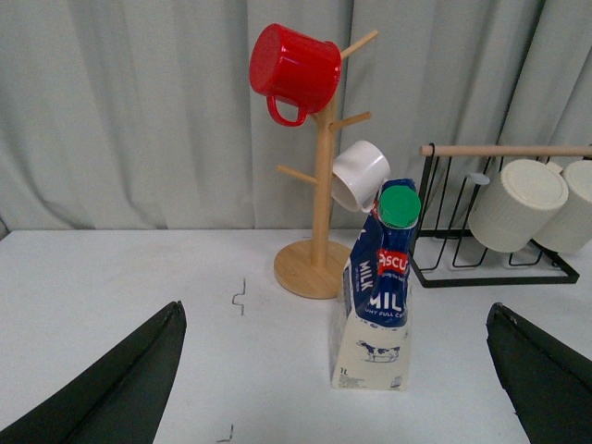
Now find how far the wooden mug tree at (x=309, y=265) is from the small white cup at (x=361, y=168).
0.154 meters or so.
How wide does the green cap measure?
About 0.030 meters, judging by the image.
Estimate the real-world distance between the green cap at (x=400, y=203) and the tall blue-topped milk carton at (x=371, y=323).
Around 0.098 meters.
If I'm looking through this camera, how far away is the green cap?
Close to 0.267 meters.
